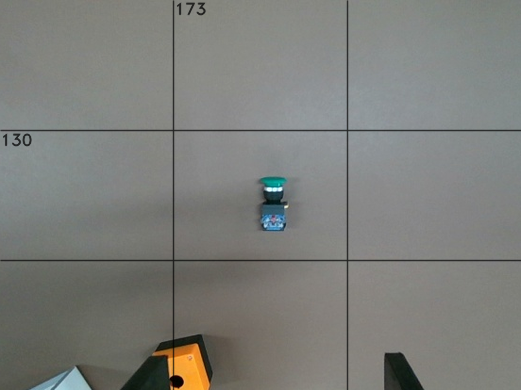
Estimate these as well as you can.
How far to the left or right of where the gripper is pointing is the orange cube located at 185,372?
6.3 inches left
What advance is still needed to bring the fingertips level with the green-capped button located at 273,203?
15.5 inches
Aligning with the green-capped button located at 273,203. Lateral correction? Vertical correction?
1.1 inches left / 2.0 inches up
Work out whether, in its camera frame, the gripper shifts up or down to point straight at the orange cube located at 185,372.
down
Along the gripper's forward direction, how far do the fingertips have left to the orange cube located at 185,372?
14.2 inches
